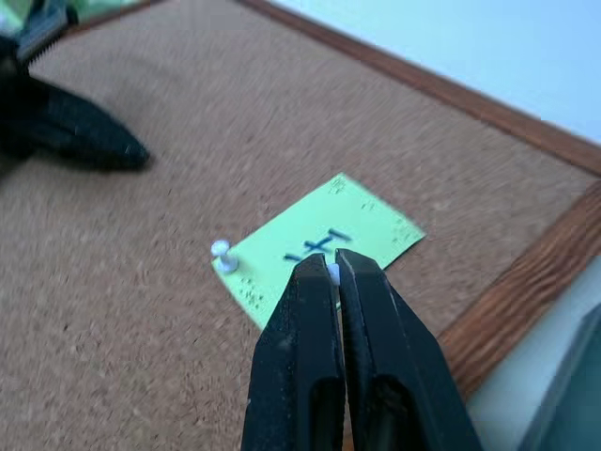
1. I'd like to know which is nearer the camera: point (506, 70) or point (276, 255).
point (276, 255)
2. I'd like to know which is nearer the camera: point (405, 229) or point (106, 436).
point (106, 436)
3. I'd like to know which is nearer the camera: point (24, 423) or point (20, 187).
point (24, 423)
4. Could you estimate how far point (392, 358) is from the camera? A rough figure will do. Write numbers in words.
six centimetres
